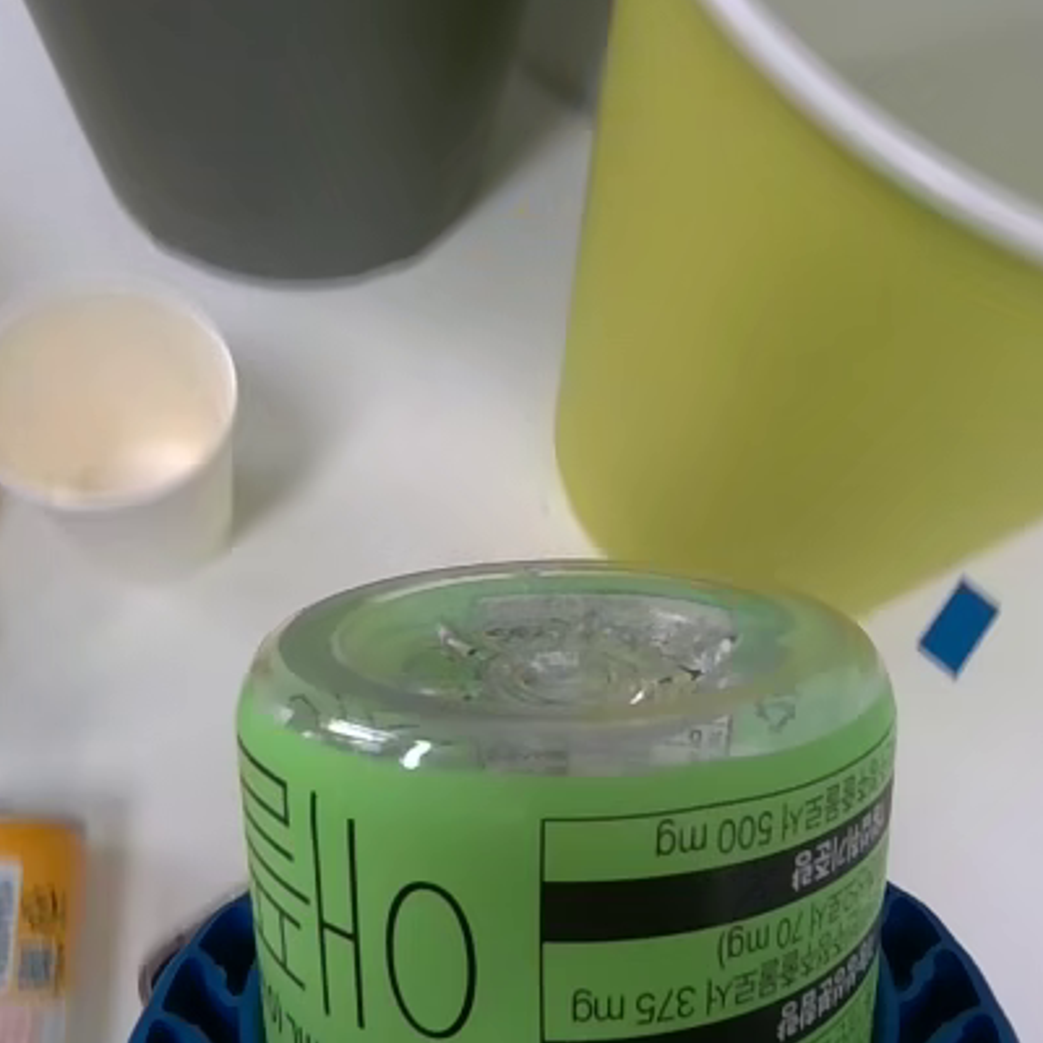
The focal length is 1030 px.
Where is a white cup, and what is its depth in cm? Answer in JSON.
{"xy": [123, 423], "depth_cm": 33.9}
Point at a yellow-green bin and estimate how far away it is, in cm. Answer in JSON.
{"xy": [893, 157], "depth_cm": 15.6}
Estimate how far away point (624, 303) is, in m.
0.263
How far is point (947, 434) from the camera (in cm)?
21.6
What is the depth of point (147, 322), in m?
0.292
